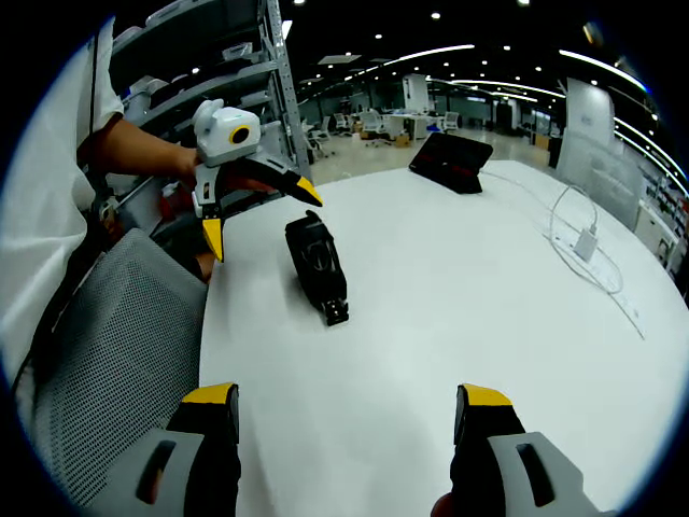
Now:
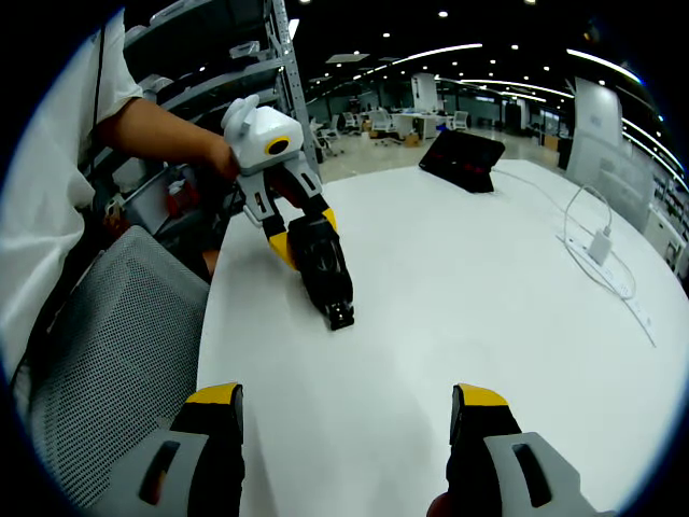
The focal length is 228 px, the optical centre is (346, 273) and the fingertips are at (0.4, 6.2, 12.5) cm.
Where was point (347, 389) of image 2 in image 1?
[343, 384]
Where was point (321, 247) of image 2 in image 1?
[317, 247]
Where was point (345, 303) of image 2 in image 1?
[340, 300]
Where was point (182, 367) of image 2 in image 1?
[183, 366]
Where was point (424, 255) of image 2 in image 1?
[414, 255]
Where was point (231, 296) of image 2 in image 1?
[230, 296]
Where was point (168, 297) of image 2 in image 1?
[168, 298]
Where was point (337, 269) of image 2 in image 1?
[332, 269]
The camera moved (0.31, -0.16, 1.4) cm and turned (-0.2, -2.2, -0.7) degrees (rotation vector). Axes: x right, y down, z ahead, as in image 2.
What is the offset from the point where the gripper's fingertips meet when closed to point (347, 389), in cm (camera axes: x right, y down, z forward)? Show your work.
In image 1: (343, 384)
Lens distortion: small
With the camera's turn undone = (343, 384) rotated by (0.2, 2.2, 0.7) degrees = (350, 383)
Shift in y = 383 - 389 = -6 px, too small to triangulate
Estimated depth ≈ 17.1 cm
Right of the camera ≈ 0.0 cm
Down from the camera ≈ 9.6 cm
From the fingertips = (right, down, depth) - fingertips = (0.0, 9.6, 17.1) - (0.4, 6.2, 12.5) = (-0.4, 3.4, 4.6) cm
Would the fingertips close on that exact spot? no
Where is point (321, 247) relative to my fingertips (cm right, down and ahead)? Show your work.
In image 1: (317, 247)
Lens distortion: small
With the camera's turn undone = (317, 247) rotated by (0.2, 2.2, 0.7) degrees = (326, 246)
Shift in x = 326 - 321 = 5 px, too small to triangulate
Estimated depth ≈ 20.8 cm
Right of the camera = (x - centre x) × depth / focal length = (321 - 346) × 20.8 / 228 = -2.3 cm
Down from the camera = (y - centre y) × depth / focal length = (247 - 273) × 20.8 / 228 = -2.4 cm
From the fingertips = (right, down, depth) - fingertips = (-2.3, -2.4, 20.8) - (0.4, 6.2, 12.5) = (-2.7, -8.6, 8.3) cm
Would the fingertips close on that exact spot? no
